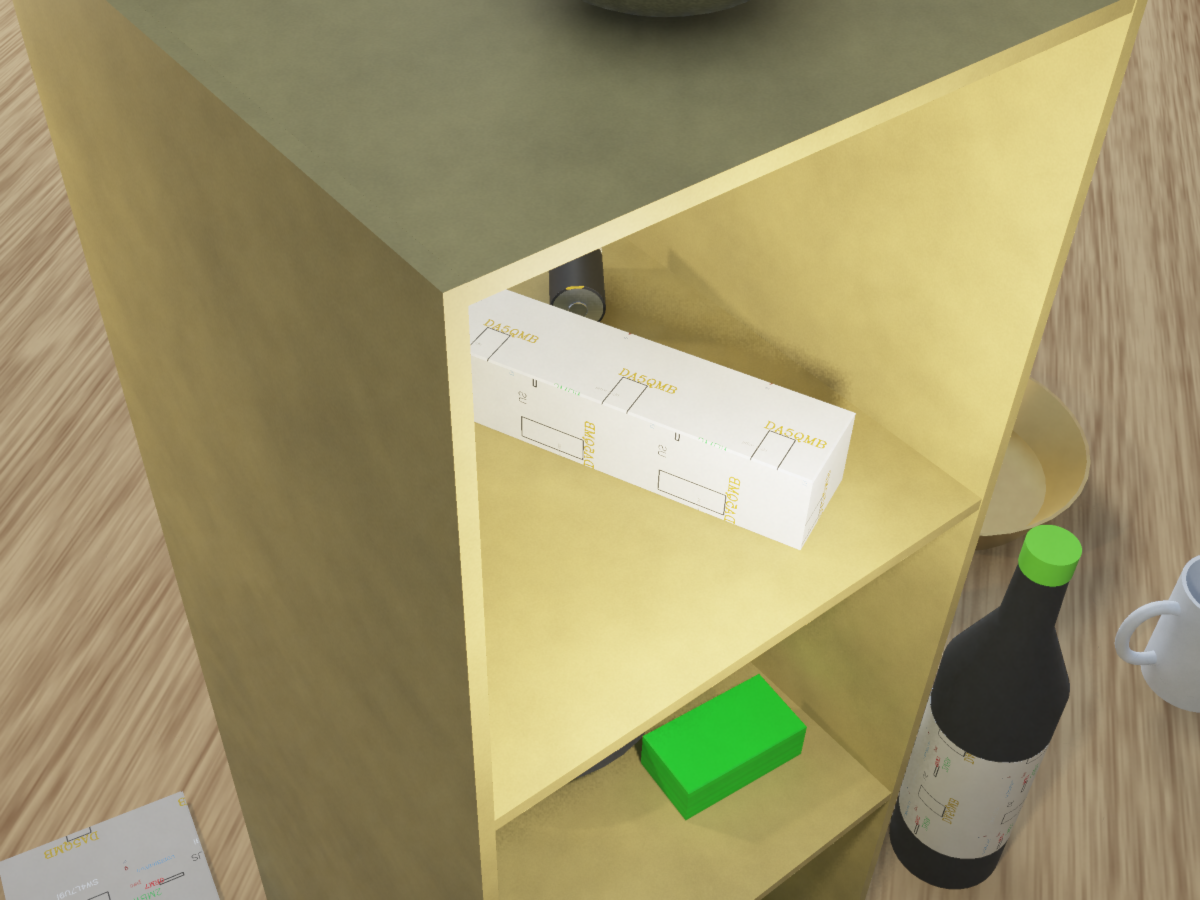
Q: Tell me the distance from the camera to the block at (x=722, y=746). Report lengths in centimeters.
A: approximately 70.6cm
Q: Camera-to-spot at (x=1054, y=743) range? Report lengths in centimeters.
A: approximately 101.3cm
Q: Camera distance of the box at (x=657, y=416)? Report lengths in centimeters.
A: approximately 54.2cm
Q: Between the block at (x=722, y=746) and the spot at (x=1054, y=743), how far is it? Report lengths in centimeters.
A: approximately 41.6cm
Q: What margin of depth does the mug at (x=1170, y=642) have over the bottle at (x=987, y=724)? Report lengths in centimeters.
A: approximately 21.5cm
